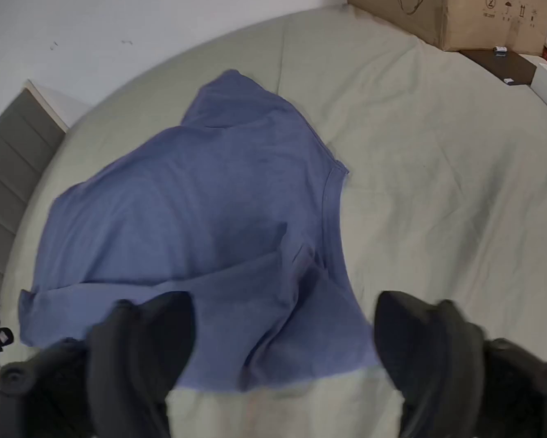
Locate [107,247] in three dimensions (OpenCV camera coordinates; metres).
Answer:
(-0.256, 0.050, 0.302)

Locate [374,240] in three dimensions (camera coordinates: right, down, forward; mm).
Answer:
(96, 22, 208)

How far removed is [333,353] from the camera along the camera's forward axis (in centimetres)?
16.7

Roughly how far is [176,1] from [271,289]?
101.3 cm

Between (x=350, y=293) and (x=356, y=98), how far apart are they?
0.28 m

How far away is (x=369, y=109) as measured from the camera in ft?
0.95

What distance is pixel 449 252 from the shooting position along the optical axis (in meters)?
0.18

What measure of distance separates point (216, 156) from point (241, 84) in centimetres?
17.5

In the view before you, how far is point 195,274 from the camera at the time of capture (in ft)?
0.78

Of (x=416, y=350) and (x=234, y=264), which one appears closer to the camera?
(x=416, y=350)

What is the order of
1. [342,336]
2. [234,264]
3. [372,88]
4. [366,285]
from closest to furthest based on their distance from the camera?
[342,336]
[366,285]
[234,264]
[372,88]

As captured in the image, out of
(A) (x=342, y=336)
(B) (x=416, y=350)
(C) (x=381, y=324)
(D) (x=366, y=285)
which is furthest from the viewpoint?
(D) (x=366, y=285)

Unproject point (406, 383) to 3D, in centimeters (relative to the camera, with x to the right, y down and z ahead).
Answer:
(4.6, 6.0, 6.1)

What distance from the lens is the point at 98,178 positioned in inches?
15.66

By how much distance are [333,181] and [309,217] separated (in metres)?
0.05

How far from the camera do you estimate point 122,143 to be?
0.46 meters

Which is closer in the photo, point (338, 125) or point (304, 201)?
point (304, 201)

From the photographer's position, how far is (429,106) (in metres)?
0.26

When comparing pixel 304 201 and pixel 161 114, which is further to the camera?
pixel 161 114

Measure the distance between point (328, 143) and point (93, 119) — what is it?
933 millimetres

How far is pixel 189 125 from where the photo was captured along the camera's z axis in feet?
1.19

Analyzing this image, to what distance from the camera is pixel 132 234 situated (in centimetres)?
29.8

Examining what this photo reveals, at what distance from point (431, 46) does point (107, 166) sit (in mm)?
776
